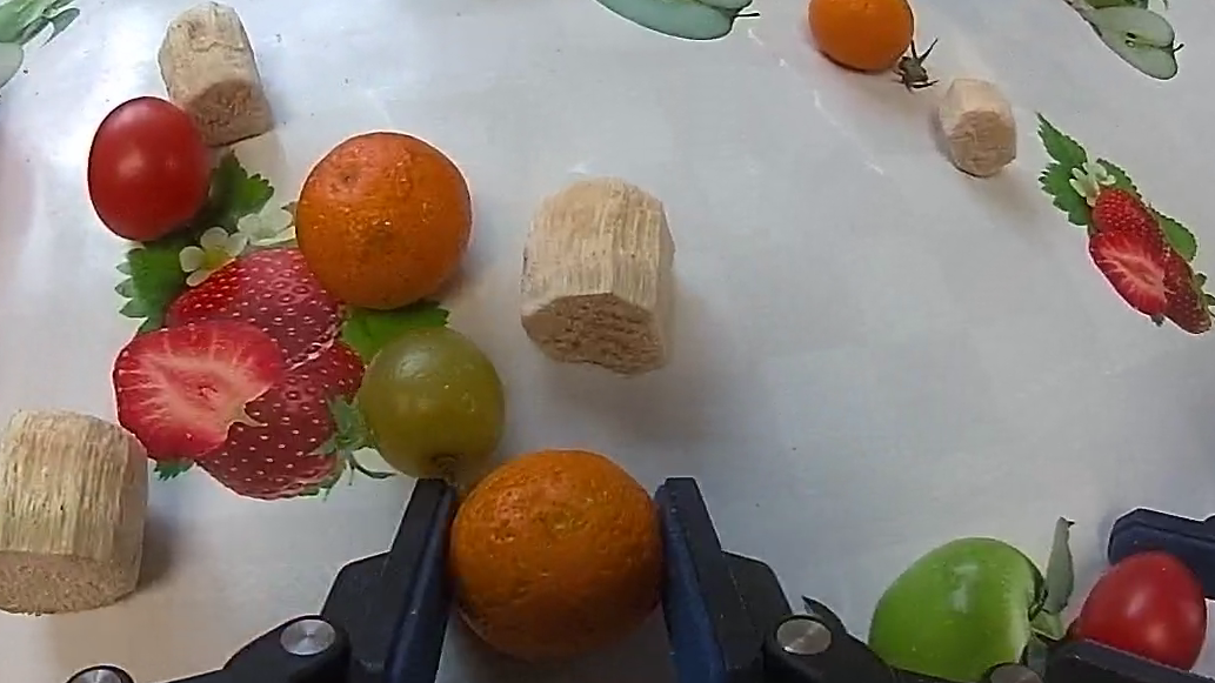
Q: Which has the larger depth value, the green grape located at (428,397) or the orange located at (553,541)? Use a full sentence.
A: Of the green grape located at (428,397) and the orange located at (553,541), the one farther from the camera is the green grape.
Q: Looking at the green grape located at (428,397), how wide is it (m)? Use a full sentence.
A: The real width of the green grape located at (428,397) is roughly 0.025 m.
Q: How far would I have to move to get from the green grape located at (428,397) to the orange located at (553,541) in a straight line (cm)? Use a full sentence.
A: The straight-line distance between the green grape located at (428,397) and the orange located at (553,541) is 3.5 cm.
